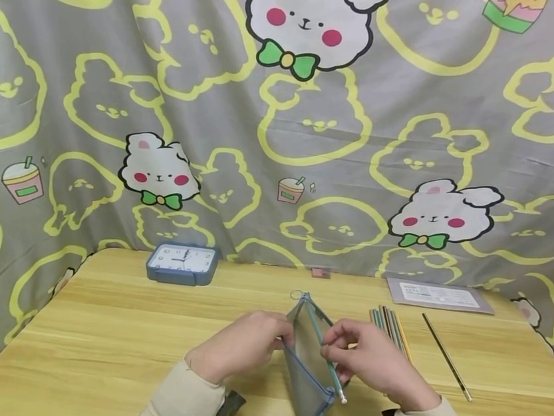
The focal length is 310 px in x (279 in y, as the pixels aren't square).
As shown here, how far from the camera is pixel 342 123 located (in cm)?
55.8

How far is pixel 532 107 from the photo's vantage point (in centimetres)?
51.9

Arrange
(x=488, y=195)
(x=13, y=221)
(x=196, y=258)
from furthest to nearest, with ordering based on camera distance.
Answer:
(x=196, y=258) → (x=488, y=195) → (x=13, y=221)

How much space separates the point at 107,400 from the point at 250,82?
59.1 centimetres

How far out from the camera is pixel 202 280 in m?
0.68

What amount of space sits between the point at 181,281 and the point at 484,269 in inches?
26.50

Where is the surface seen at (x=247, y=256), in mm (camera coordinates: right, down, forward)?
(-74, 132, 760)

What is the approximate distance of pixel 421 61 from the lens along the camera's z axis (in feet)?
1.61

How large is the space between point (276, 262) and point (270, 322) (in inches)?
13.60

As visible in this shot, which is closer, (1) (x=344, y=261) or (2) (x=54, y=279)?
(2) (x=54, y=279)

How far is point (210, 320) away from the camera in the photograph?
60.5 centimetres

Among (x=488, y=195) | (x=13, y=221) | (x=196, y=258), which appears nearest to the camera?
(x=13, y=221)

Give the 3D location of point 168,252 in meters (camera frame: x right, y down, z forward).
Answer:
(-0.258, 0.118, 0.732)

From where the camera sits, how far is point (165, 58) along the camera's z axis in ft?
1.53

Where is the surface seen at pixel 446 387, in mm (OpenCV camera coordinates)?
(289, 340, 534)

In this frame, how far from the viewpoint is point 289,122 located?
560 millimetres

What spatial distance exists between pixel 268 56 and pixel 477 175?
0.46m

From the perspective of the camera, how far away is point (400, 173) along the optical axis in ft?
1.99

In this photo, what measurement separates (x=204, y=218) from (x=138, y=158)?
20.7 centimetres

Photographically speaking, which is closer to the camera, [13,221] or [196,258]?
[13,221]

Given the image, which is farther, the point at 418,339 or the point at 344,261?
the point at 344,261

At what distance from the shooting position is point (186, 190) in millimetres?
657

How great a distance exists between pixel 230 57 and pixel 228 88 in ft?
0.17
